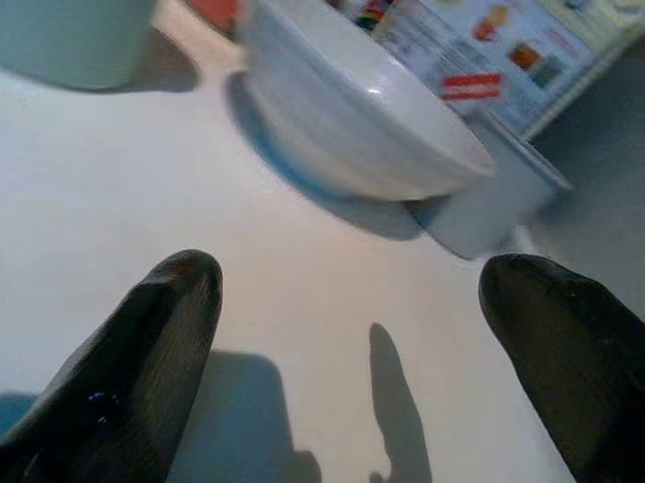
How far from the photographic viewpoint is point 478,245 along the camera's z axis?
0.28 metres

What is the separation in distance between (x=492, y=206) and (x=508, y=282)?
19.1cm

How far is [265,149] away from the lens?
0.707 ft

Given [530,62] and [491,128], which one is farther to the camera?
[530,62]

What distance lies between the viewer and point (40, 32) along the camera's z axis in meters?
0.13

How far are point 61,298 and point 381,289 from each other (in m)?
0.13

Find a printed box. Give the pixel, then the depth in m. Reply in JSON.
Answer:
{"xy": [474, 49], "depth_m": 0.301}

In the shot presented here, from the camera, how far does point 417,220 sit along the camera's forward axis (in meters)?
0.28

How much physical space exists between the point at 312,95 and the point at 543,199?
0.597 ft

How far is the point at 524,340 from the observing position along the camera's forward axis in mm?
86

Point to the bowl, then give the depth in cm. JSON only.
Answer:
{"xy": [352, 121], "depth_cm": 16.6}

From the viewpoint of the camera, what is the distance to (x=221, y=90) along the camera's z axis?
236mm

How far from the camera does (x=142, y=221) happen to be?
12.9cm

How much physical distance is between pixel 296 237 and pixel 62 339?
100 millimetres

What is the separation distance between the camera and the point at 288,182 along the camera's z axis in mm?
207

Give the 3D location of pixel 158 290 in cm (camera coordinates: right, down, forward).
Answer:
(-2.9, 1.0, 7.4)

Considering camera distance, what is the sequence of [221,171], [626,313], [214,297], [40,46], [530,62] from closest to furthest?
[626,313], [214,297], [40,46], [221,171], [530,62]

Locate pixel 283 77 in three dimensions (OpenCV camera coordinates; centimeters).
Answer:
(-1.6, -6.7, 17.4)

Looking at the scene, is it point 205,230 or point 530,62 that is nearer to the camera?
point 205,230
